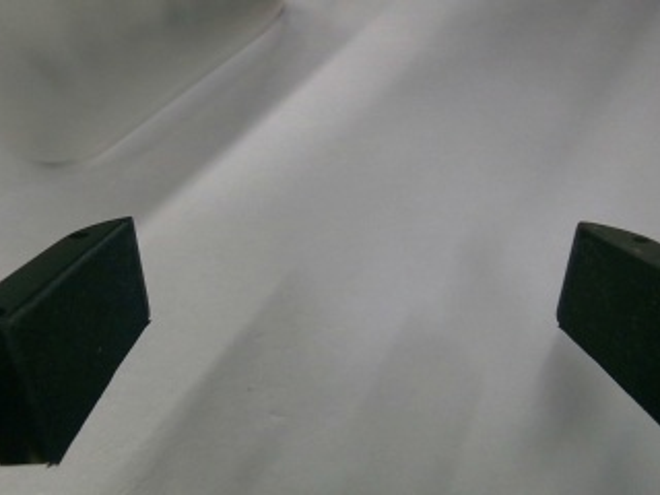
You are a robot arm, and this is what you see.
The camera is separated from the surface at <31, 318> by 0.06 m.
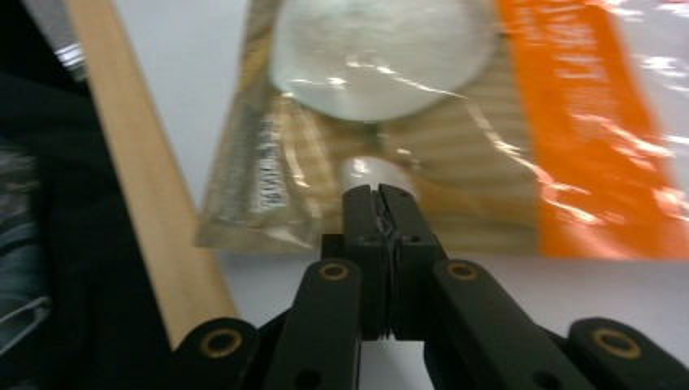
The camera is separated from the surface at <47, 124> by 0.25 m.
